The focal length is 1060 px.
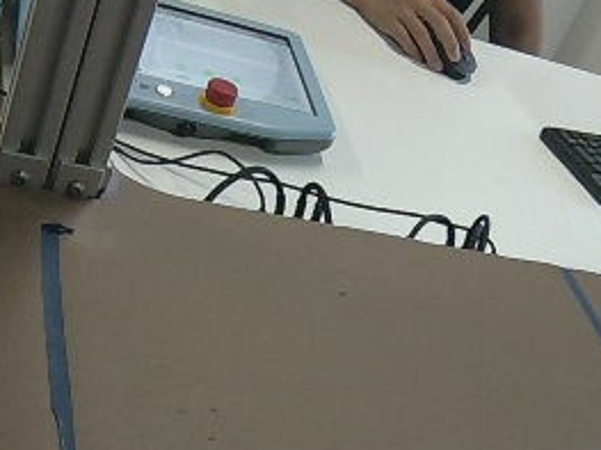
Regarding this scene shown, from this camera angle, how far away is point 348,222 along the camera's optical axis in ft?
3.163

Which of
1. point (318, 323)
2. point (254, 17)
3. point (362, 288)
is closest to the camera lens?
point (318, 323)

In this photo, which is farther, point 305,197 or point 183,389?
point 305,197

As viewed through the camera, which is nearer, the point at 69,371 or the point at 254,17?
the point at 69,371

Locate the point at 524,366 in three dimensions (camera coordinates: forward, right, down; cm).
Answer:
(69.0, 14.8, 9.3)

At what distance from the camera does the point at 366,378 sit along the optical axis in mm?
620

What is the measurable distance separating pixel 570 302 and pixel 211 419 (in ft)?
1.133

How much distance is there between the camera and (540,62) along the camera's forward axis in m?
1.527

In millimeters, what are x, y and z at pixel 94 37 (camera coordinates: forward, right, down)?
(593, -110, -101)

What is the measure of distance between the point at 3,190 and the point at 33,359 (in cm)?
13.8

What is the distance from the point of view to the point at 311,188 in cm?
81.0

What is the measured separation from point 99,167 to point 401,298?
211 millimetres

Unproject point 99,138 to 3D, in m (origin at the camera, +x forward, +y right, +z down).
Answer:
(0.632, -0.116, -0.050)

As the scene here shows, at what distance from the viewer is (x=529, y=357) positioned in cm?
70.3

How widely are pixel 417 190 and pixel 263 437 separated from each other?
55.1 cm

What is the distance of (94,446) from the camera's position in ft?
1.652

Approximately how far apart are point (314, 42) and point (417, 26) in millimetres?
154

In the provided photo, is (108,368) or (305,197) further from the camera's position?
(305,197)

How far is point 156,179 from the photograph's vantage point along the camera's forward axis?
89.8 cm

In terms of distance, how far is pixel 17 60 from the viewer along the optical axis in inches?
23.67

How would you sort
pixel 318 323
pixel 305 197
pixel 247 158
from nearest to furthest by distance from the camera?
1. pixel 318 323
2. pixel 305 197
3. pixel 247 158

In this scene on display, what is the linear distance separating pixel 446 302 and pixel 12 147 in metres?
0.296

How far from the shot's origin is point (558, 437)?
640 mm
